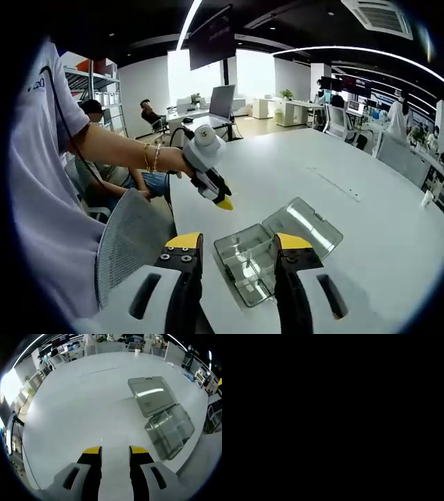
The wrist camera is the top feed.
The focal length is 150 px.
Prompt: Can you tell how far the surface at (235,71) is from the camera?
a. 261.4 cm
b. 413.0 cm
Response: b. 413.0 cm

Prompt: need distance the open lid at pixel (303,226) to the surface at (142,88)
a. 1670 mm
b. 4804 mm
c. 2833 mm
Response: b. 4804 mm

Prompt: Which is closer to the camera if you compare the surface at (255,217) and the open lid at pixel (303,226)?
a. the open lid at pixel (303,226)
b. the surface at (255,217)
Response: a. the open lid at pixel (303,226)

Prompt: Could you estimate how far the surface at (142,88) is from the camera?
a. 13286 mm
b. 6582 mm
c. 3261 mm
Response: c. 3261 mm

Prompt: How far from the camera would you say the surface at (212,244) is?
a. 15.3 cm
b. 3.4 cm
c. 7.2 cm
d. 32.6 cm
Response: d. 32.6 cm

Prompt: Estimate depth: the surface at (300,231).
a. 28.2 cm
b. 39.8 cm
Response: a. 28.2 cm

